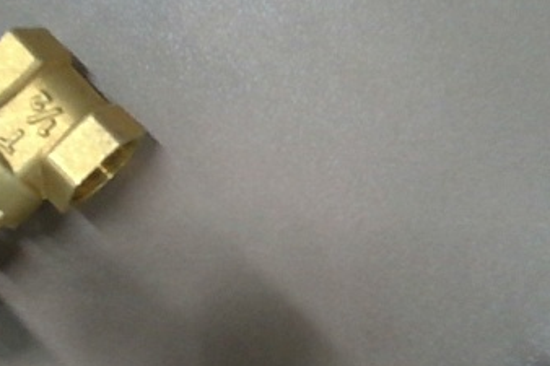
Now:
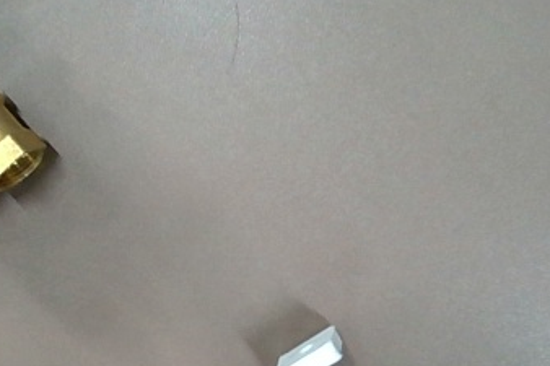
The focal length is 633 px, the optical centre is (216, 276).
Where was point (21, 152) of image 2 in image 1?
[115, 144]
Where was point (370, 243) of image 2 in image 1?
out of view
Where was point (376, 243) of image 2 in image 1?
out of view
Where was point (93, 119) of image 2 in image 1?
[218, 84]
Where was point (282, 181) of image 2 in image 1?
[538, 176]
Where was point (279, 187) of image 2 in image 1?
[532, 187]
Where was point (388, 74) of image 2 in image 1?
out of view
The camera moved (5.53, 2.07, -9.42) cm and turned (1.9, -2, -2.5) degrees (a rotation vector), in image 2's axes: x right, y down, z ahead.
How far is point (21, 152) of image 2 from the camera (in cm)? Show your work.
Match in image 1: (115, 144)
Lens distortion: small
With the camera's turn undone = (115, 144) rotated by (-1.9, 2, 2.5) degrees = (143, 163)
Disparity in x = 143 - 21 = 122 px
Pixels from centre = 143 - 216 = -73 px
Depth = (focal length * move right - pixels from centre * move ahead) / disparity = (633 * 5.53 - (-73) * (-9.42)) / 122 = (3500.49 - 687.66) / 122 = 2812.83 / 122 = 23.1 cm
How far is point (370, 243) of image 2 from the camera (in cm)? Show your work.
Match in image 1: out of view, so can't triangulate
Depth: about 23.4 cm
